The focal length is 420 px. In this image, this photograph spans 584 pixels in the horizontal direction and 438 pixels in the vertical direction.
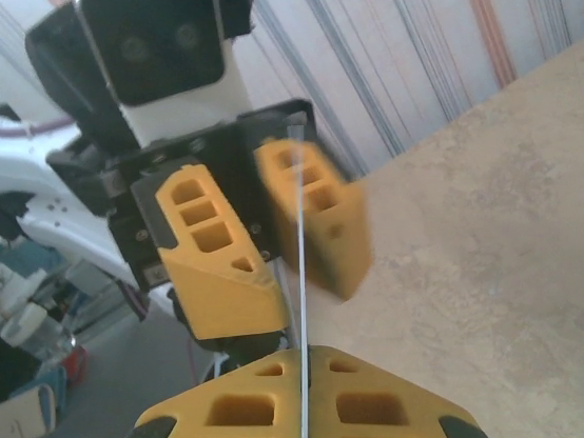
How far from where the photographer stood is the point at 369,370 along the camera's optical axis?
0.261ft

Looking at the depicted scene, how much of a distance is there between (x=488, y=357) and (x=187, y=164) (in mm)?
321

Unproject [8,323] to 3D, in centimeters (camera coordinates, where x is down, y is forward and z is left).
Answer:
(20.4, 82.0, 55.1)

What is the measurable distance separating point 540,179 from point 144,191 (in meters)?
0.47

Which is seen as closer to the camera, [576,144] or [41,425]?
[576,144]

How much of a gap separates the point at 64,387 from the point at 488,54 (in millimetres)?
927

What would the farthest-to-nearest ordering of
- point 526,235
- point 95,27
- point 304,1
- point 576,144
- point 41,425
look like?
point 41,425
point 304,1
point 576,144
point 526,235
point 95,27

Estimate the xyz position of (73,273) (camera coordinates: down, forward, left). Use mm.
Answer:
(122, 945, 491)

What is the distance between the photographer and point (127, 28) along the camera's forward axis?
0.14 meters

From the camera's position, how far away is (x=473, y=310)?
39.5 centimetres

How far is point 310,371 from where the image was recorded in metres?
0.08

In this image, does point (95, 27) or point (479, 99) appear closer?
point (95, 27)

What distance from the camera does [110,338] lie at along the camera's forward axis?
79.5cm

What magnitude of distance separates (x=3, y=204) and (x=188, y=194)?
0.39m

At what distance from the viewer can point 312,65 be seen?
2.174 feet

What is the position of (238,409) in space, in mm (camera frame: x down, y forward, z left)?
(33, 73, 9)

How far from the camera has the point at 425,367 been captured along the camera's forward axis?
1.250ft

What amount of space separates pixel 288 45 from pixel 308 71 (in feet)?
0.16

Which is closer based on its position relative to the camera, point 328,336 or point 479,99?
point 328,336

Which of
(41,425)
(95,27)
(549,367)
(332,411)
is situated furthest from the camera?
(41,425)

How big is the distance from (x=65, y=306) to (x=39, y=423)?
361 mm

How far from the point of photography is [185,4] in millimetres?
140

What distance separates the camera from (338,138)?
727 mm
